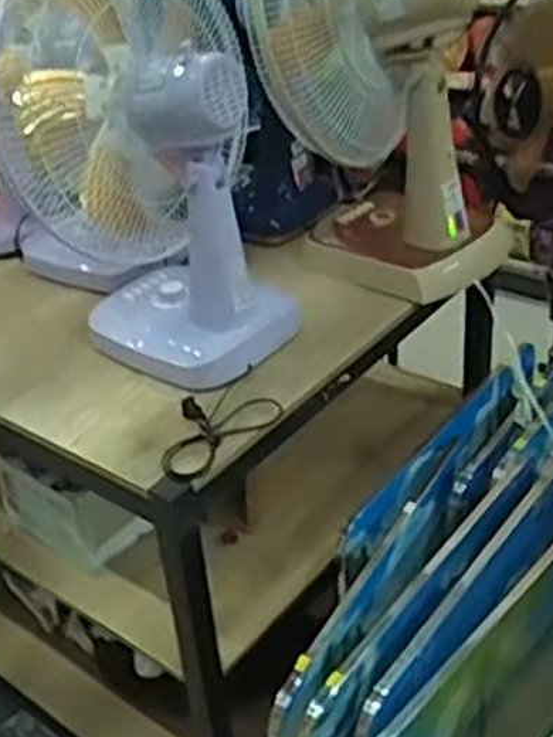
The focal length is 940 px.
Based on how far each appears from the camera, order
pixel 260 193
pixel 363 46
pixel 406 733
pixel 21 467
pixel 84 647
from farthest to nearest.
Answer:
1. pixel 84 647
2. pixel 260 193
3. pixel 21 467
4. pixel 363 46
5. pixel 406 733

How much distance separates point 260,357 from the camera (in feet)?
4.39

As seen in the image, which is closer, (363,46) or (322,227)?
(363,46)

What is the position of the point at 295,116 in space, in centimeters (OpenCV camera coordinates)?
(2.7, -36.2, 134.2)

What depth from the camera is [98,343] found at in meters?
1.40

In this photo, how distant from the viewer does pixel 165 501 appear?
43.85 inches

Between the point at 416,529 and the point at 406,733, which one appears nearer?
the point at 406,733

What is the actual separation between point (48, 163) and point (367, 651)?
0.73 m

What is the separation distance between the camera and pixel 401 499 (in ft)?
4.82

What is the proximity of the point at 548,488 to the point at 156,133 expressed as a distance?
2.718ft

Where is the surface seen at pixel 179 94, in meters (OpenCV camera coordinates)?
(-0.118, -0.334, 1.128)

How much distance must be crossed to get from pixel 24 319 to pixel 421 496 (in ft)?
2.31

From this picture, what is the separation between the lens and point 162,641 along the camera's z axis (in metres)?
1.37

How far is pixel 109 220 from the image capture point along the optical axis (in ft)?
4.18

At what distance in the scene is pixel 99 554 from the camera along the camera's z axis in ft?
4.85

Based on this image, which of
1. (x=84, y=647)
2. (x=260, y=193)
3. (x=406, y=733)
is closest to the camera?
(x=406, y=733)

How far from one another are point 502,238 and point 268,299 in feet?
1.43

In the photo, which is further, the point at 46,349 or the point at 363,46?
the point at 46,349

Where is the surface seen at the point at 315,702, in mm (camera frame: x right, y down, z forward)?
(47, 405, 1144)

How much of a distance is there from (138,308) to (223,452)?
1.179 ft

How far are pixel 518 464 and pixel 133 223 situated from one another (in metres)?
0.70

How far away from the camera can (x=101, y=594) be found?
1.46m

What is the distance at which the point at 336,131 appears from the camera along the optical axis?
1369 millimetres
